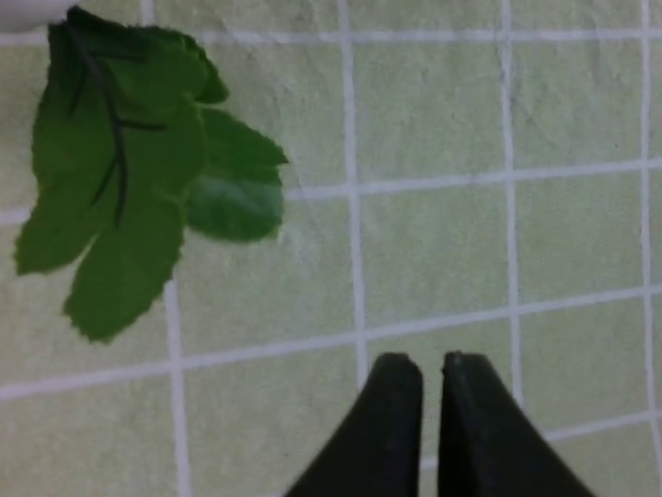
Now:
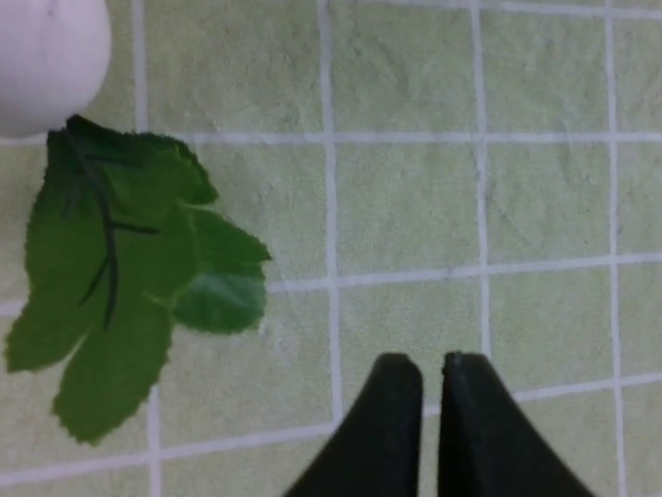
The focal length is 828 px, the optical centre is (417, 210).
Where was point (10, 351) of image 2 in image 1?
[19, 253]
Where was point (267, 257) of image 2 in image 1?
[283, 160]
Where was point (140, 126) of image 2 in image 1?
[145, 21]
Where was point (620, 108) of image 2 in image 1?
[652, 2]
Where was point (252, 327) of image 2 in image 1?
[271, 235]
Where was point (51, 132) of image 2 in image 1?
[51, 25]
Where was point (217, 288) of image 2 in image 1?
[233, 195]
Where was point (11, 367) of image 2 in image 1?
[21, 270]
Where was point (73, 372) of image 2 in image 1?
[84, 273]
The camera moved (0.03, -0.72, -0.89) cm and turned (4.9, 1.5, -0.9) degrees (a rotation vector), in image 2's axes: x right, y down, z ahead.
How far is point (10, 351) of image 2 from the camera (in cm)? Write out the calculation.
In image 1: (19, 253)
Lens distortion: small
With the camera's turn undone = (19, 253) rotated by (-4.9, -1.5, 0.9) degrees = (-13, 319)
Shift in y = 319 - 351 = -32 px
Pixels from centre = 319 - 210 = 109 px
Depth = (focal length * move down - pixels from centre * move ahead) / shift = (828 * (-0.72) - 109 * (-0.89)) / (-32) = (-596.16 - (-97.01)) / (-32) = -499.15 / (-32) = 15.6 cm
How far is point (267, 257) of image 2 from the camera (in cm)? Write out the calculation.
In image 1: (283, 160)
Lens distortion: small
With the camera's turn undone = (283, 160) rotated by (-4.9, -1.5, 0.9) degrees = (261, 229)
Shift in y = 229 - 257 = -28 px
Pixels from centre = 229 - 210 = 19 px
Depth = (focal length * move down - pixels from centre * move ahead) / shift = (828 * (-0.72) - 19 * (-0.89)) / (-28) = (-596.16 - (-16.91)) / (-28) = -579.25 / (-28) = 20.7 cm
